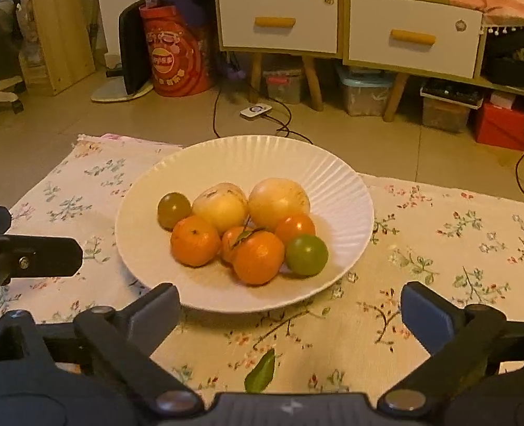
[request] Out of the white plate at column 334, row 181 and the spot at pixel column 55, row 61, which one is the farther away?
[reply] The spot at pixel column 55, row 61
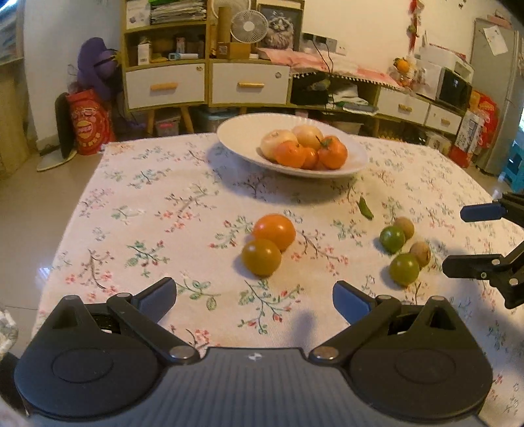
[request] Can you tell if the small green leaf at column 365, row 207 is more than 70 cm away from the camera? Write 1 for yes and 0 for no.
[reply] 0
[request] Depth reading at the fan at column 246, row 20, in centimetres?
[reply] 86.4 cm
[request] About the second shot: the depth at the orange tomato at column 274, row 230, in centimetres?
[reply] 20.3 cm
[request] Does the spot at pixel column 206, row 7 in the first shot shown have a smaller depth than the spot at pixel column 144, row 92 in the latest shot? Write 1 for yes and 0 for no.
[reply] 0
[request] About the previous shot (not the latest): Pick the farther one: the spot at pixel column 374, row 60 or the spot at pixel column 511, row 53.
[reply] The spot at pixel column 374, row 60
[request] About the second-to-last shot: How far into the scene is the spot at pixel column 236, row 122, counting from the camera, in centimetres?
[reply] 116.5 cm
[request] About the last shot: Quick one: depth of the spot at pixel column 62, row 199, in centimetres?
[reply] 76.1 cm
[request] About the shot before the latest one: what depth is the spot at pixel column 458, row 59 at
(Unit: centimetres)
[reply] 88.4 cm
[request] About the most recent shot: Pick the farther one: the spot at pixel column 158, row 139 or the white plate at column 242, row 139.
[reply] The spot at pixel column 158, row 139
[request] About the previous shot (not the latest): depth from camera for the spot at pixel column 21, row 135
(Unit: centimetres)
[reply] 129.7 cm
